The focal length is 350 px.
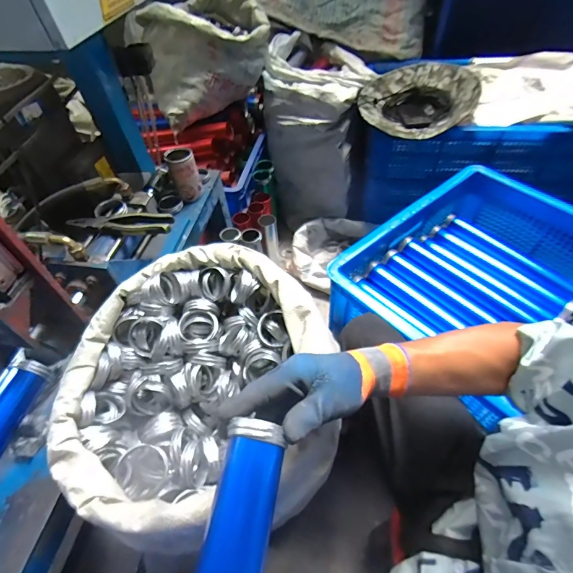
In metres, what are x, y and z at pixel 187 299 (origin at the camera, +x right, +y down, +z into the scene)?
(-0.159, 0.020, 0.551)

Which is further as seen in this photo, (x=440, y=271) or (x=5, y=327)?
(x=440, y=271)

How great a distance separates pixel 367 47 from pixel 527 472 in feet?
4.353

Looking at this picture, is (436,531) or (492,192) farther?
(492,192)

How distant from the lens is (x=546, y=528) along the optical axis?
265 mm

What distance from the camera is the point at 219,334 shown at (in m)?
0.541

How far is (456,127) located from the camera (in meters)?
0.953

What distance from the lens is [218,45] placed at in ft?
3.011

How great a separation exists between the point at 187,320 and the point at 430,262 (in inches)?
21.83

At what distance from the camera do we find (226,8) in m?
1.040

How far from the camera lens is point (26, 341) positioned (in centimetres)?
44.7

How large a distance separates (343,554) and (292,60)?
1.529m

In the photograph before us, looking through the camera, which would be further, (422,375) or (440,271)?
(440,271)

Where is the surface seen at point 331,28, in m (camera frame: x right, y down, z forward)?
(0.152, -0.878, 1.173)

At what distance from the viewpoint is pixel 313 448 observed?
0.401 meters

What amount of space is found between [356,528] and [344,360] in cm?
65.7

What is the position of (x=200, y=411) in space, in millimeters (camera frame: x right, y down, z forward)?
(-124, 180, 495)

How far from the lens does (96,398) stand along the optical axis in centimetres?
48.6

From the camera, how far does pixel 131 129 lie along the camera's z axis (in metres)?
0.756

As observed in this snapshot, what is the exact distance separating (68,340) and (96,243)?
0.197 m

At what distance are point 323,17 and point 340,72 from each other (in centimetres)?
25.8

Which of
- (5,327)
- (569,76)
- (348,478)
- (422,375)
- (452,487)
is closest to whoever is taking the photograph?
(422,375)

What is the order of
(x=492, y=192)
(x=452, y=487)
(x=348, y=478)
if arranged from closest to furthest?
(x=452, y=487)
(x=348, y=478)
(x=492, y=192)
